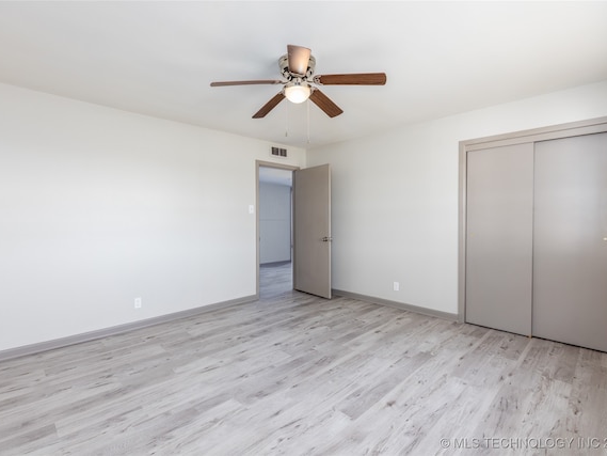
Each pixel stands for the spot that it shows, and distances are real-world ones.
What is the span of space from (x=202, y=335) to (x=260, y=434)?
1704 mm

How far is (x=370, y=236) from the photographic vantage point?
15.0 feet

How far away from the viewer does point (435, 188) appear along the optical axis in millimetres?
3891

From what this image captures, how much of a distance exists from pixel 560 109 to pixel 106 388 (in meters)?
4.74

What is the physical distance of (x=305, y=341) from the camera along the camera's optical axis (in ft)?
10.3

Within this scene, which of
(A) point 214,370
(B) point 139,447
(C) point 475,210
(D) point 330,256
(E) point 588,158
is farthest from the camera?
(D) point 330,256

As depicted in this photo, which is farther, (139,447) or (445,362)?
(445,362)

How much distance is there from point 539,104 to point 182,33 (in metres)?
3.43

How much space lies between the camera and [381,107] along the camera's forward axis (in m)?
3.41

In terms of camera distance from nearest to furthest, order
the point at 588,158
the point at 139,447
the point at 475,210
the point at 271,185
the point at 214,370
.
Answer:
1. the point at 139,447
2. the point at 214,370
3. the point at 588,158
4. the point at 475,210
5. the point at 271,185

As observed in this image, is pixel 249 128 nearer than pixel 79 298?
No

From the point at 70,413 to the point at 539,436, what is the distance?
2892 millimetres

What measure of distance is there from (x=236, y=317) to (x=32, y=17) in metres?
3.29

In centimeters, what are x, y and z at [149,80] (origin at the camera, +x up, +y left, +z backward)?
(133, 139, -269)

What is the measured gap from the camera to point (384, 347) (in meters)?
3.00

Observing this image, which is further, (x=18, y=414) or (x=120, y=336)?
(x=120, y=336)

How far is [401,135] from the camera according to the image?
4183 millimetres

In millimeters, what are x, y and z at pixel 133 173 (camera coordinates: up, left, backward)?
(631, 1976, -3458)

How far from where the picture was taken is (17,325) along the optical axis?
2.72 m

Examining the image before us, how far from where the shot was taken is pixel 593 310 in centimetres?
298

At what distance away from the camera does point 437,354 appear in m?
2.87

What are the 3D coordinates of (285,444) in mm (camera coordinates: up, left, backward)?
(-1217, 105, -1702)

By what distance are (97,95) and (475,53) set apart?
3.42m
